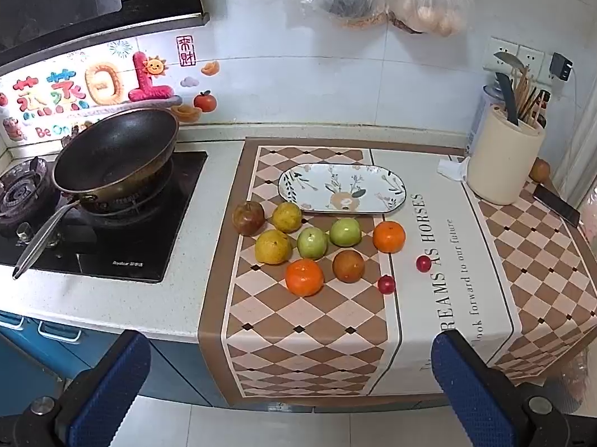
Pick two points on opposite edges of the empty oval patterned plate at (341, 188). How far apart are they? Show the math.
Real span ≈ 28.4 cm
Edges: (277, 187), (406, 190)
Span in the image = √((406 − 277)² + (190 − 187)²) = 129 px
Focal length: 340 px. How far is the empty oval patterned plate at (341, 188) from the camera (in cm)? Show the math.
Distance = focal length × real span / span in the image = 340 × 28.4 / 129 = 74.9 cm
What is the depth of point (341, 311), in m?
0.559
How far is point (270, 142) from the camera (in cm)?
88.9
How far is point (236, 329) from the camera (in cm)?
53.9
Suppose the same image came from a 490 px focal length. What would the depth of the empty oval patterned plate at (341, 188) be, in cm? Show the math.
Distance = focal length × real span / span in the image = 490 × 28.4 / 129 = 107.9 cm
